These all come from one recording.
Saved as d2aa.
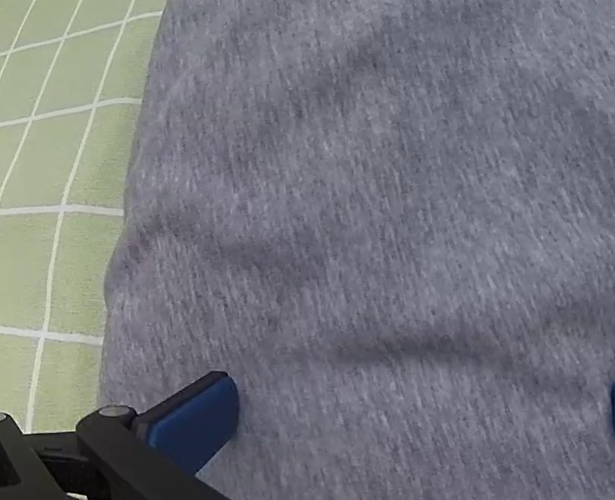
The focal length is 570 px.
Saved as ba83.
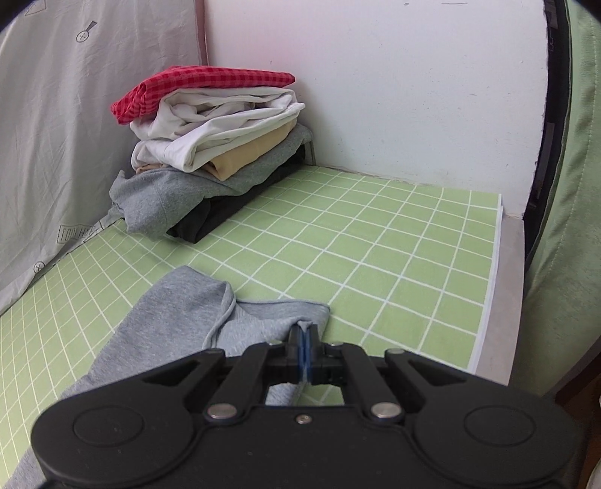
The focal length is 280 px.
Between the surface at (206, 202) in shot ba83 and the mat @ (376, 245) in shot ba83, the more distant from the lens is the surface at (206, 202) in shot ba83.
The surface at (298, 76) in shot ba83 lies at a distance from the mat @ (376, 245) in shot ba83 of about 336 millimetres.
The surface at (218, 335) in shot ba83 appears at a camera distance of 233 millimetres.
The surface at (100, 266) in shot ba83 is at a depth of 360 millimetres.
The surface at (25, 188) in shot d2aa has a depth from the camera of 311 millimetres.
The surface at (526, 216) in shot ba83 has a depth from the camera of 326 millimetres.
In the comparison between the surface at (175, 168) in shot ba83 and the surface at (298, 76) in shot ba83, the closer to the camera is the surface at (175, 168) in shot ba83.
